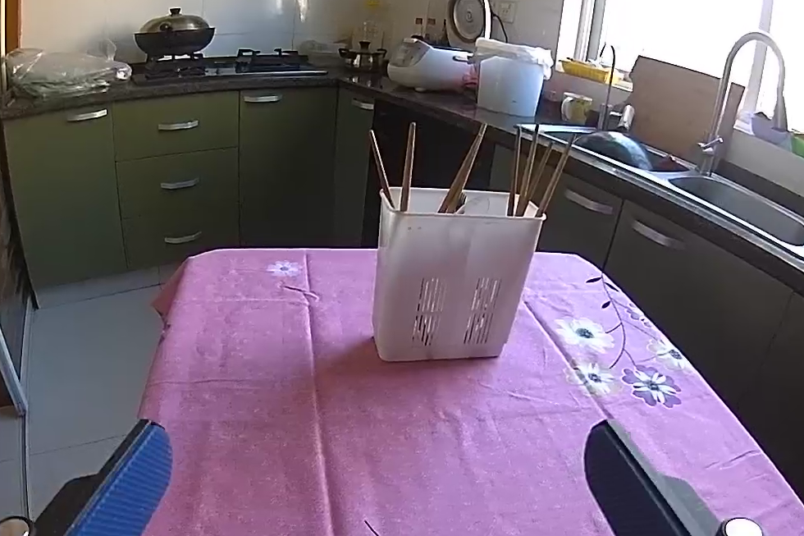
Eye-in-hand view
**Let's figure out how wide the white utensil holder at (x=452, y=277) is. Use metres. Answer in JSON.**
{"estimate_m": 0.140}

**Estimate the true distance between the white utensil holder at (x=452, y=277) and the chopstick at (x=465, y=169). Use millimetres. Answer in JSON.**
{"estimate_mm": 101}

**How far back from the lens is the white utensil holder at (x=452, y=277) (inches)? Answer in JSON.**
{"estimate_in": 17.5}

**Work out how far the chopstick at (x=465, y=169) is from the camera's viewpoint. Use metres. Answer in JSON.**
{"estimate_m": 0.453}

